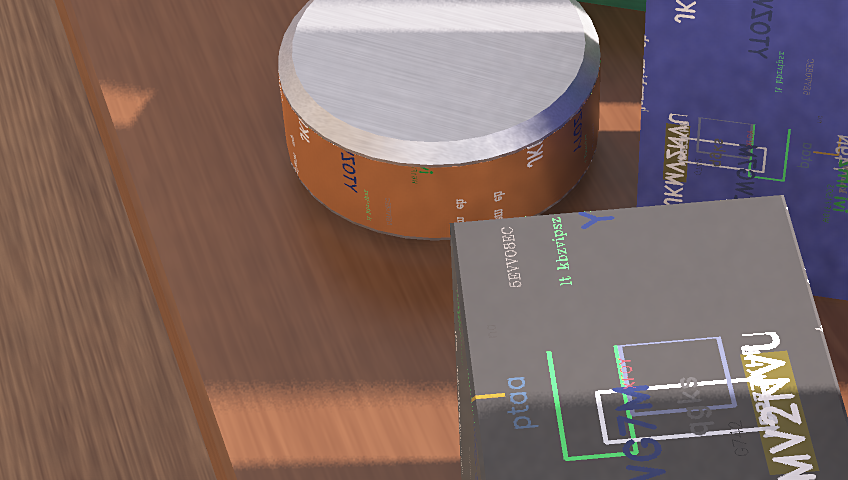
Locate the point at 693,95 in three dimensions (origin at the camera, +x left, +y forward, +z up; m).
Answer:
(-0.063, 0.479, 0.034)

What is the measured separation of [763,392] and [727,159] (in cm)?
11.7

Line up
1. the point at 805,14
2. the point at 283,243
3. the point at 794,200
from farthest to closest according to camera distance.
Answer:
the point at 283,243, the point at 794,200, the point at 805,14

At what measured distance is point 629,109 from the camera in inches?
22.42

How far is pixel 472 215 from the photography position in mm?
526

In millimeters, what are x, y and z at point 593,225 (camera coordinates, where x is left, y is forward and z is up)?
(-34, 418, 3)

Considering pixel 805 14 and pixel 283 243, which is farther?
pixel 283 243

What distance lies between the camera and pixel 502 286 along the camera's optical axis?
1.335ft

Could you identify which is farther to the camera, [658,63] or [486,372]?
[658,63]

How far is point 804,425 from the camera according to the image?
1.244 ft

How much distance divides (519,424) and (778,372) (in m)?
0.051

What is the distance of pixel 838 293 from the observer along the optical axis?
20.25 inches

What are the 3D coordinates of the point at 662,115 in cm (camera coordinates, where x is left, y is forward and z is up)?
(-5.6, 48.6, 2.9)

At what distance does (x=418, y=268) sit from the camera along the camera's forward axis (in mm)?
530

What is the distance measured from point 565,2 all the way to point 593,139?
0.123 ft

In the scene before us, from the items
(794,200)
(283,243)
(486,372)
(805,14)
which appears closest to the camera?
(486,372)

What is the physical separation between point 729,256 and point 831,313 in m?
0.112

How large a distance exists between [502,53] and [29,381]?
89.5 cm

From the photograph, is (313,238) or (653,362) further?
(313,238)

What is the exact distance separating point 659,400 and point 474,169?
142mm

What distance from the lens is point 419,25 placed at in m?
0.544

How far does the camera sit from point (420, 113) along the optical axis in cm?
52.0

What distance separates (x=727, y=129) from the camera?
0.484 metres
